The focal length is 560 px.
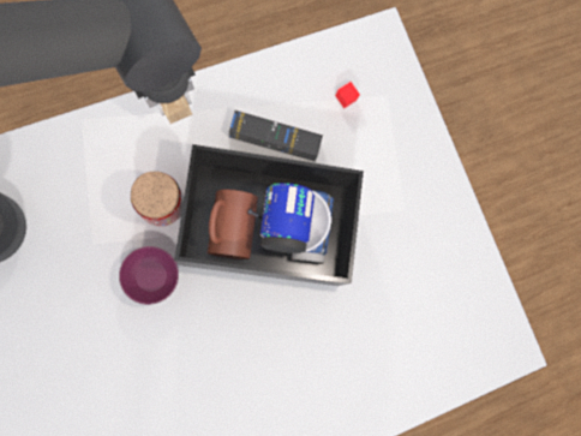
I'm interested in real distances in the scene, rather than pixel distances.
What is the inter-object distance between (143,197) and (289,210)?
25.4 centimetres

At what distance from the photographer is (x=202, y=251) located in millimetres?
1051

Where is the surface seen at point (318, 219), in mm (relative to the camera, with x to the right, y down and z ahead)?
(50, 2, 998)

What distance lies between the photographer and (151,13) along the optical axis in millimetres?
638

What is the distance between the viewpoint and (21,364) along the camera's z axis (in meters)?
0.991

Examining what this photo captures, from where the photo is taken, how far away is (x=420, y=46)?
2.152m

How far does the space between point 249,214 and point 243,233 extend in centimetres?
3.6

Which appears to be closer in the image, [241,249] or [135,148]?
[241,249]

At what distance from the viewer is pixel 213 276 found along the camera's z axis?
104.9 cm

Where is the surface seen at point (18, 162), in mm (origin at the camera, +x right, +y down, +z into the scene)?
(-496, -100, 1047)

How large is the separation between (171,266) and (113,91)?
117.5cm

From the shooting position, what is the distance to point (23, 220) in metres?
1.012

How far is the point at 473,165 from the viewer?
2.097 metres

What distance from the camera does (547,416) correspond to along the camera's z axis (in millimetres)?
1974

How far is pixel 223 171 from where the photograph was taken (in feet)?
3.543

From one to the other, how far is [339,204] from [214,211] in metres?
0.261

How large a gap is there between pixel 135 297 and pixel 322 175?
1.318 feet

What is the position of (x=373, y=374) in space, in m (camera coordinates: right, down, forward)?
(0.158, 0.296, 1.050)

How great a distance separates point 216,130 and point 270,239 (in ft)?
0.962
